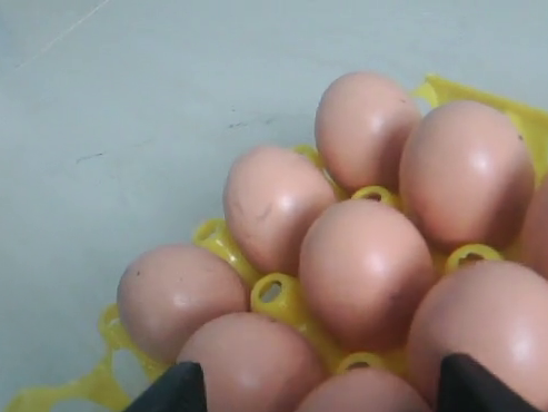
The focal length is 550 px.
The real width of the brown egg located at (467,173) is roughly 4 centimeters.
